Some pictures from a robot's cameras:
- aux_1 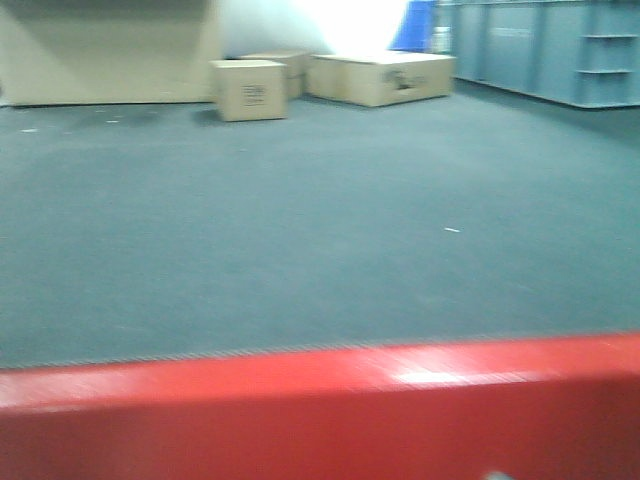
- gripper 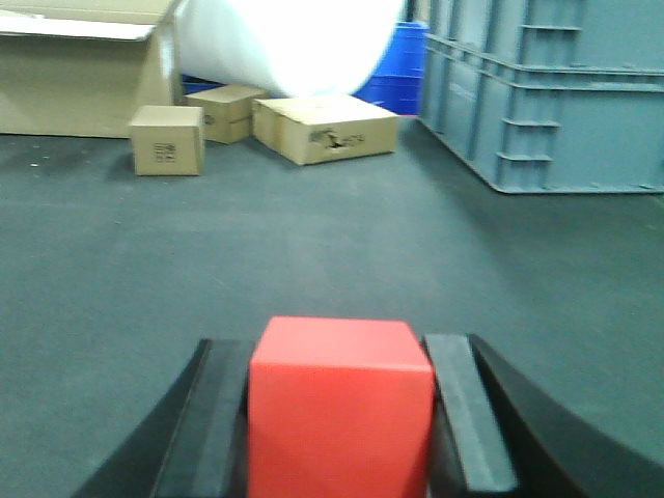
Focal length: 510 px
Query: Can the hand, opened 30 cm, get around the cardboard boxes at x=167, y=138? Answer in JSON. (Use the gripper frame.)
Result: {"estimate": true}
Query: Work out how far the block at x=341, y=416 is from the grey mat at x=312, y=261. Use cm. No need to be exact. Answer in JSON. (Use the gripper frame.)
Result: {"estimate_cm": 61}
